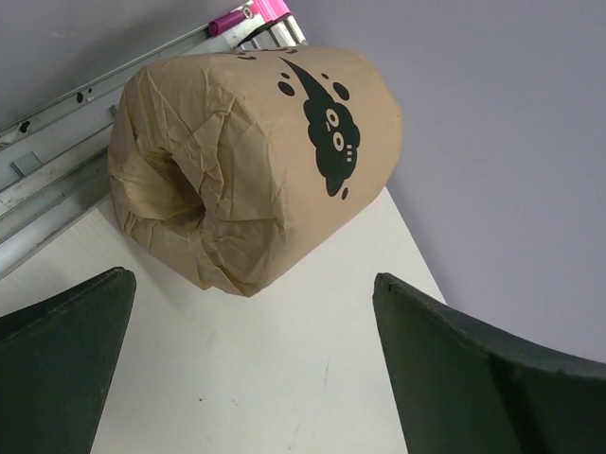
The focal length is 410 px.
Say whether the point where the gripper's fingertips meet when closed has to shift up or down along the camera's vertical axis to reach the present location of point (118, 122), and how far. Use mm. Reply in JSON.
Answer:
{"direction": "up", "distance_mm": 66}

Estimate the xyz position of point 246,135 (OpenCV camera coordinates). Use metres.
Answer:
(-0.020, -0.032, 0.141)

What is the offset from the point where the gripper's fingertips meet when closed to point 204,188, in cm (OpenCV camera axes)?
(-2.0, -3.4, 0.8)

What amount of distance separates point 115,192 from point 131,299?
2.53 inches

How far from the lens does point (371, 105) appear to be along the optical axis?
201 millimetres

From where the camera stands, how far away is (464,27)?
1.020 feet

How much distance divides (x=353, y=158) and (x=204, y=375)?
0.14m

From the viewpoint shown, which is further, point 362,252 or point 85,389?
point 362,252

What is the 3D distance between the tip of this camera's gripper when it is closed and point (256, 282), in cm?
2.3

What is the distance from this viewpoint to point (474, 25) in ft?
1.01

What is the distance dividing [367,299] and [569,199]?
183 mm

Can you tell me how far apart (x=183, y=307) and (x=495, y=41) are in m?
0.28

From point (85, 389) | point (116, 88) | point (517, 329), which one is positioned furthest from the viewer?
point (517, 329)

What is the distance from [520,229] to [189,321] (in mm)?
313

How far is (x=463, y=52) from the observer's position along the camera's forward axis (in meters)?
0.32

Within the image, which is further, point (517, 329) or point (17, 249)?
point (517, 329)

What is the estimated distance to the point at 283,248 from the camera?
15.7 cm

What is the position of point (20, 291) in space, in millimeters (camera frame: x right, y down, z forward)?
(-123, 28, 165)

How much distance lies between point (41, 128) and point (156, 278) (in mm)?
112

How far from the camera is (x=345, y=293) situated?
0.34 meters

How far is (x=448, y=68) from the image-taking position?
1.092ft

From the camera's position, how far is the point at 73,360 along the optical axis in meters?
0.10

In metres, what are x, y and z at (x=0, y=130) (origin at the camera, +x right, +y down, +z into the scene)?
(-0.165, -0.053, 0.208)

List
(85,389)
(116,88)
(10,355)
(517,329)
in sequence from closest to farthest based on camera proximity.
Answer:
(10,355) → (85,389) → (116,88) → (517,329)

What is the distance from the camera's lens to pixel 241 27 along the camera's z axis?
0.35 metres

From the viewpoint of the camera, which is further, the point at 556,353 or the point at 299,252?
the point at 299,252

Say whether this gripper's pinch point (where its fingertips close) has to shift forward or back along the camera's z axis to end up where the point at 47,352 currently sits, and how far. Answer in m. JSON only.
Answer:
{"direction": "back", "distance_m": 0.061}
